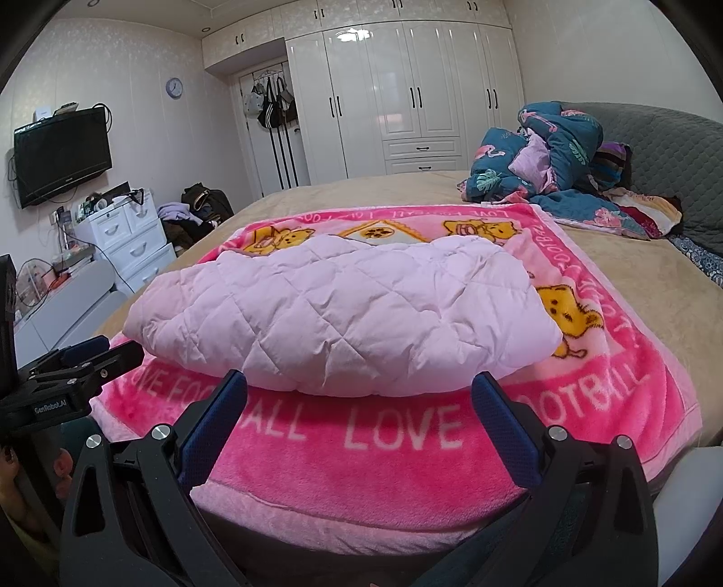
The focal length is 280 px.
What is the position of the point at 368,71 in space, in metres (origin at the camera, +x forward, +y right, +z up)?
(2.004, 0.088, 2.159)

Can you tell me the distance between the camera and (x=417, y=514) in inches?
6.90

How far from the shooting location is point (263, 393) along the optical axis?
322 mm

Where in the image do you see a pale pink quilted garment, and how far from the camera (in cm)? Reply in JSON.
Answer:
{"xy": [343, 316], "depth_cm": 28.3}

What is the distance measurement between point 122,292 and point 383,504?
163.7 centimetres

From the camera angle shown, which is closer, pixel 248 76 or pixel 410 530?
pixel 410 530

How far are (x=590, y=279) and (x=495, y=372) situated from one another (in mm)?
375

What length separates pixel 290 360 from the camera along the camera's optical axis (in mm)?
269

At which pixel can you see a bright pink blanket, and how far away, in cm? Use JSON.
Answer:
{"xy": [398, 446], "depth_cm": 23.7}

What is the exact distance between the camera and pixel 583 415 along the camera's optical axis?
192mm

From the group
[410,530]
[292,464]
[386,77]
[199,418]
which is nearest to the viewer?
[199,418]

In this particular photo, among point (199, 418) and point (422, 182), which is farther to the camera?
point (422, 182)

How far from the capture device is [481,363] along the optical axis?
0.740 ft

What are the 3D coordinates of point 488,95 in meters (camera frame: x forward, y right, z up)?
(1.989, 1.280, 2.003)

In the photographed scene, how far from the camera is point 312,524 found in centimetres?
18.3

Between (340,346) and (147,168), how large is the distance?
7.799 feet

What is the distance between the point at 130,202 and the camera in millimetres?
1170

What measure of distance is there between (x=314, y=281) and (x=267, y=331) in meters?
0.085

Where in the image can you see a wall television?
(61, 156)

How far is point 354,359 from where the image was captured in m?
0.256
